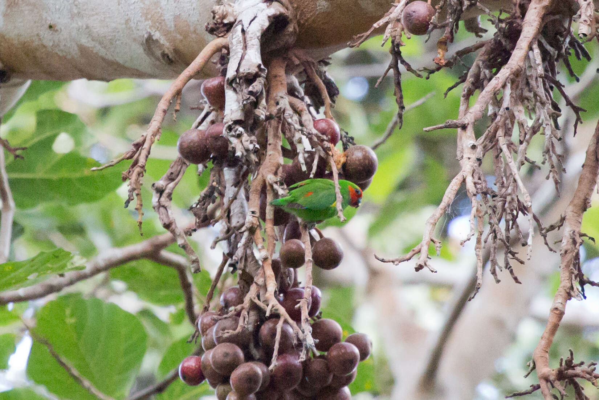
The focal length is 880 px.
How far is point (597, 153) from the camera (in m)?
0.867
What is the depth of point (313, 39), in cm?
101.6
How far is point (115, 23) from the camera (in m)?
1.093
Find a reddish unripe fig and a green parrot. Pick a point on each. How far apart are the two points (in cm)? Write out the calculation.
Reddish unripe fig: at (286, 372), depth ~ 88.3 cm
Green parrot: at (318, 198), depth ~ 91.3 cm
Gap in the image plane ~ 17.8 cm
Depth gap = 91.3 - 88.3 = 3.0 cm
Straight-line distance = sqrt(gap in the image plane**2 + depth gap**2) = sqrt(17.8**2 + 3.0**2) = 18.1 cm
